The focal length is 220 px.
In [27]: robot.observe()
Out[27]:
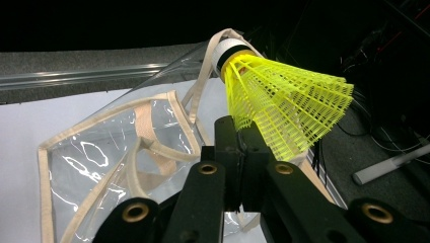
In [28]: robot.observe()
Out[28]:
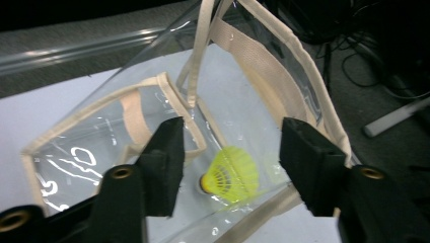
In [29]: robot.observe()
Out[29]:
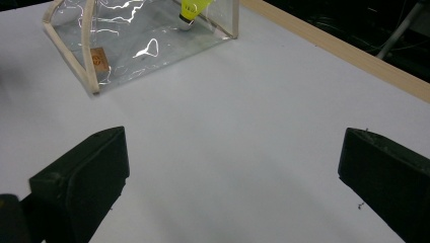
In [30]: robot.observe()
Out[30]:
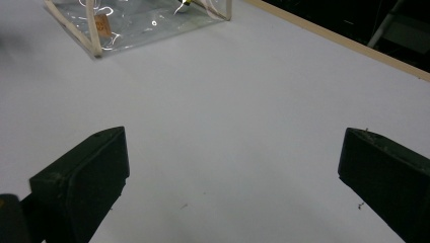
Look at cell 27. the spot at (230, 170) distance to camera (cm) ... 7.9
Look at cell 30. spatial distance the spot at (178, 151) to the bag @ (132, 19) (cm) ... 28.6
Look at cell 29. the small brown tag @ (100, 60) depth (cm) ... 28.5
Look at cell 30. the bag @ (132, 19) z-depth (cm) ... 37.7
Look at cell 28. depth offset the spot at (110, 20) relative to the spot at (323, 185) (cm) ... 108.8
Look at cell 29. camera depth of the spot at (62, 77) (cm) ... 30.0
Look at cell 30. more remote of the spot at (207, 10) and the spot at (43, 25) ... spot at (207, 10)
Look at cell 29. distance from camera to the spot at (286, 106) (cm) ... 28.6
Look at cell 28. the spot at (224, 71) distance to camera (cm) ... 39.9
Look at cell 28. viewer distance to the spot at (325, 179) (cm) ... 7.2
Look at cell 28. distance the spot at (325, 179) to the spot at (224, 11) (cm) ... 19.5
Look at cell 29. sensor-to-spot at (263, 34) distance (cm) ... 39.5
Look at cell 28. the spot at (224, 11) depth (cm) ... 21.7
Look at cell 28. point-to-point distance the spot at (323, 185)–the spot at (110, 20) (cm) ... 135.3
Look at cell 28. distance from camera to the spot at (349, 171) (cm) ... 6.7
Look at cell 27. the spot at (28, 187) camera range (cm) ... 29.1
